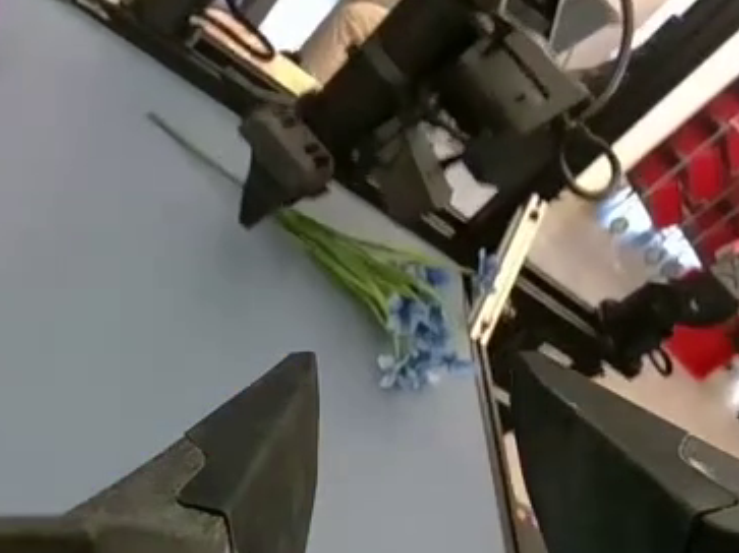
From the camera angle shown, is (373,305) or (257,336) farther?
(373,305)

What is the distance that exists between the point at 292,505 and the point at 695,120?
520.5 centimetres

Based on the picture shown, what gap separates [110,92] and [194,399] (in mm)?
256

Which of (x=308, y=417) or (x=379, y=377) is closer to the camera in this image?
(x=308, y=417)

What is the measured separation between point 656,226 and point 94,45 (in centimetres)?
483.7

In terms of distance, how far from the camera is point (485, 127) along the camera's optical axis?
373 mm

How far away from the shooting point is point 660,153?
478.1cm

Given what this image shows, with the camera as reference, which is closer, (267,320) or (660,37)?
(267,320)

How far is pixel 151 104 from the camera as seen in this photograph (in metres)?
0.504

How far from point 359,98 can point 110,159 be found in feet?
0.553

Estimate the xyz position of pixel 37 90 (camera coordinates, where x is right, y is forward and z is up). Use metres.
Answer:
(-0.218, 0.425, 0.122)

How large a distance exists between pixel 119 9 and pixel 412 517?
44.9 centimetres

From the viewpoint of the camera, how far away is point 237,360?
15.29 inches

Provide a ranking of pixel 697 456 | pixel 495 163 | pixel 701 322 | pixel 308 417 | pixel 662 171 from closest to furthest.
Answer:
pixel 697 456, pixel 308 417, pixel 495 163, pixel 701 322, pixel 662 171

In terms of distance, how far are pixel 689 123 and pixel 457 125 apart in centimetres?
487.6

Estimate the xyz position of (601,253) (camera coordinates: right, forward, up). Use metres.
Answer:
(1.509, 4.328, 0.153)

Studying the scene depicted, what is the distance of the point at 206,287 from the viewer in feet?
1.349

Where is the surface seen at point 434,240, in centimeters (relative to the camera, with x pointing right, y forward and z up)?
(6.5, 66.7, 3.6)

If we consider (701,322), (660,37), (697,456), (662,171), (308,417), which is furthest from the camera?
(662,171)

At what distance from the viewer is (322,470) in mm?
377

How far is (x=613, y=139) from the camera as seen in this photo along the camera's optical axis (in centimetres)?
59.5

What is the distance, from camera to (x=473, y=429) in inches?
19.87

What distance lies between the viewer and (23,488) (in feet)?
0.866
